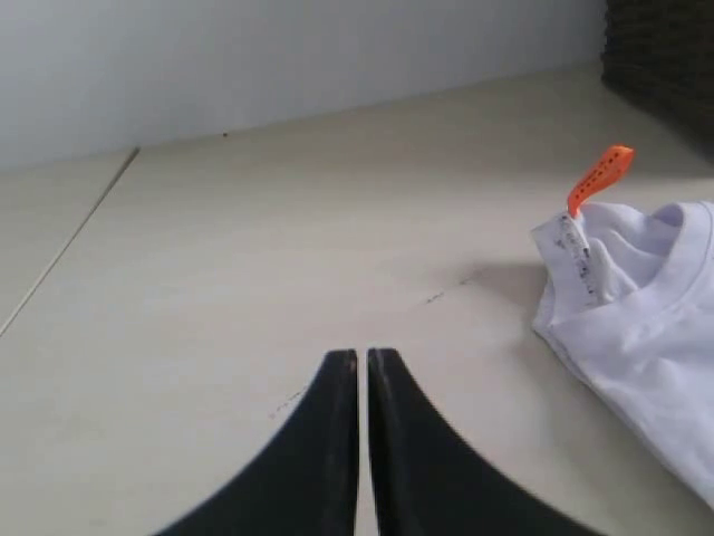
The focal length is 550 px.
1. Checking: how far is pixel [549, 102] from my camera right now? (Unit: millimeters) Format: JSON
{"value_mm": 570}
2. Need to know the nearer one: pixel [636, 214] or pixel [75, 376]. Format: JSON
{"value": "pixel [636, 214]"}
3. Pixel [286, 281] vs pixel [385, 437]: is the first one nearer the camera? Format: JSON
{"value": false}
